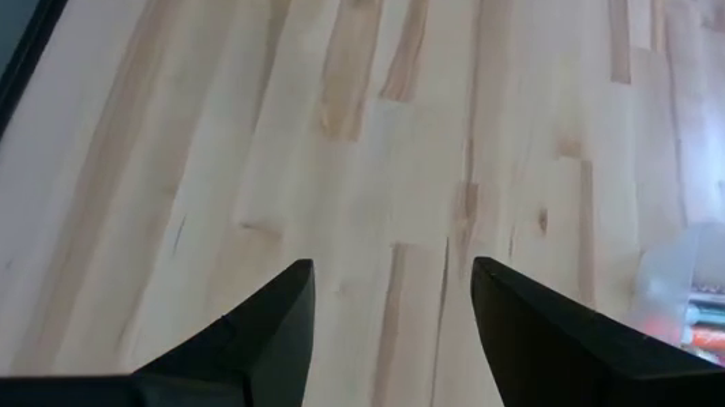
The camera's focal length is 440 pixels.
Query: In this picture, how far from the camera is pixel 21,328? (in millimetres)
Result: Pixel 21,328 sits about 303 mm away.
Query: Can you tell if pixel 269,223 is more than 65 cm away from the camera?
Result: no
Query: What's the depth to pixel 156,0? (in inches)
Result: 15.8 in.
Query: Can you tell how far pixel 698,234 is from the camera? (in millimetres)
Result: About 339 mm.
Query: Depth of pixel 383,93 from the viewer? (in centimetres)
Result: About 40.6 cm.
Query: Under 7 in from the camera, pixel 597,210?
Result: no
